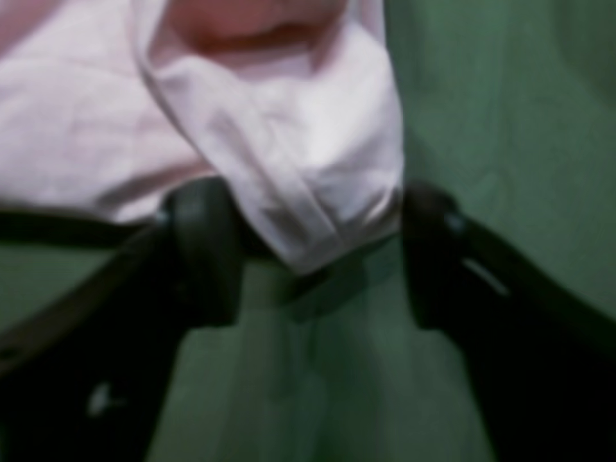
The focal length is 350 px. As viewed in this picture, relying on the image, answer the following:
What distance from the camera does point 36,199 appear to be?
0.125 m

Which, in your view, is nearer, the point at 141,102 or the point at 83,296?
the point at 83,296

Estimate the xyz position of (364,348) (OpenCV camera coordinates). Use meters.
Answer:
(0.024, 0.049, 0.146)

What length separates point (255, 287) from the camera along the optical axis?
151 mm

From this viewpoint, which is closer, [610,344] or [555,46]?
[610,344]

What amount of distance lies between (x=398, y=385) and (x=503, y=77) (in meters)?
0.145

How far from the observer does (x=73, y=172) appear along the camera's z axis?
0.407 feet

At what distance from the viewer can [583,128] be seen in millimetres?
151

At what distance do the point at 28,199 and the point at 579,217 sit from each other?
0.215m

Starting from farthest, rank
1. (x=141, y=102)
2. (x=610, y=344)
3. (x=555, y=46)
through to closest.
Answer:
(x=555, y=46), (x=141, y=102), (x=610, y=344)

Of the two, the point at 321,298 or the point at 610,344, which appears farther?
the point at 321,298

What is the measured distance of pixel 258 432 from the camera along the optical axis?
144 mm

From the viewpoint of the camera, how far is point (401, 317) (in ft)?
0.482

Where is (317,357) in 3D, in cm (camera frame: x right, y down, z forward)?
(0.4, 5.3, 14.7)

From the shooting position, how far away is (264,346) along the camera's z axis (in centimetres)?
14.9

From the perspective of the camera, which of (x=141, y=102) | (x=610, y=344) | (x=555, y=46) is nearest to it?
(x=610, y=344)

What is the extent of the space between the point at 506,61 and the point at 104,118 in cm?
17.1

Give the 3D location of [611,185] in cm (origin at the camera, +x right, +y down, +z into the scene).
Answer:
(13.2, -2.0, 14.6)

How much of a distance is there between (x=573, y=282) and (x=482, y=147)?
0.226ft

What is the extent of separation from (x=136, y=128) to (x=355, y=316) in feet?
0.361

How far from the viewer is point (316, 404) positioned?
0.472ft

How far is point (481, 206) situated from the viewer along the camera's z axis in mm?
150
